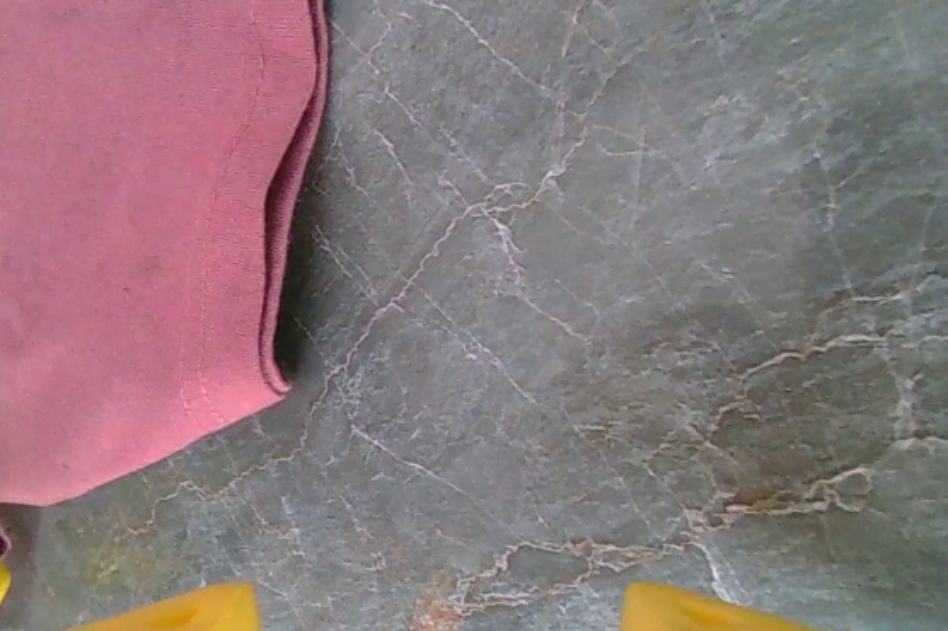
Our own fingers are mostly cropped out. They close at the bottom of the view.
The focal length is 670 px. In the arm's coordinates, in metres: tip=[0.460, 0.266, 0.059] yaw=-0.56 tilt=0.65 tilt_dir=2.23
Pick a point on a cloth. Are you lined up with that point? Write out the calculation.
Cloth: at (101, 125)
Spot straight below the gripper: (550, 519)
Offset right in the picture ≈ -0.121 m
Offset up in the picture ≈ 0.074 m
Picture right, in the arm's axes = (cos(yaw), sin(yaw)) = (cos(-0.56), sin(-0.56)) = (0.847, -0.531)
Picture up, in the arm's axes = (-sin(yaw), cos(yaw)) = (0.531, 0.847)
Move = offset right · picture right + offset up · picture up = -0.121 · (0.847, -0.531) + 0.074 · (0.531, 0.847) = (-0.063, 0.127) m
New position = tip + move = (0.460, 0.266) + (-0.063, 0.127) = (0.397, 0.393) m
Length of the move = √((-0.063)² + 0.127²) = 0.142 m
Lined up (within 0.02 m)? 0.142 ≥ 0.02, so no
